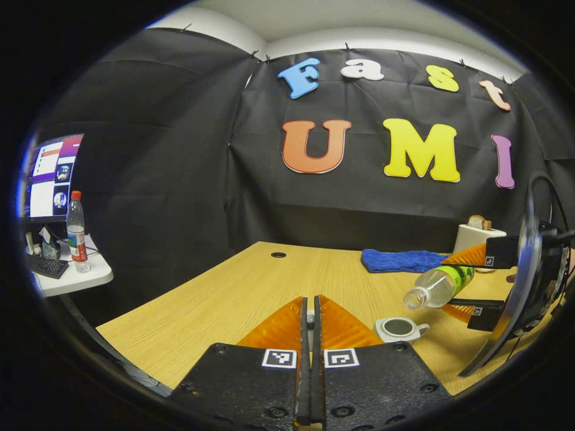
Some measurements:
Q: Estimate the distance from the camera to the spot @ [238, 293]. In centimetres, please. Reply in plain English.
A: Around 36.1 centimeters.
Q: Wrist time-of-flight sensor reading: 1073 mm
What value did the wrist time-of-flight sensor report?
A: The wrist time-of-flight sensor reported 1073 mm.
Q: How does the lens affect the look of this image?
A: It is a wide fisheye view, with curved lines and dark, rounded edges.
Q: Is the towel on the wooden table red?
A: No, the towel is blue.
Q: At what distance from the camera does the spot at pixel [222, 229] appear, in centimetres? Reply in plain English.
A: It's roughly 85.7 centimeters from the lens.
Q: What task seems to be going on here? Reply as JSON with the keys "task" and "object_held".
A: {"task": "holding a bottle tilted near a cup, apparently to pour", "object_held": "clear plastic bottle with a green label"}
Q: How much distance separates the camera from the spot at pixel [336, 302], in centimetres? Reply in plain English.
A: It's roughly 33.4 centimeters from the lens.
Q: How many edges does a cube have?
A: Twelve edges
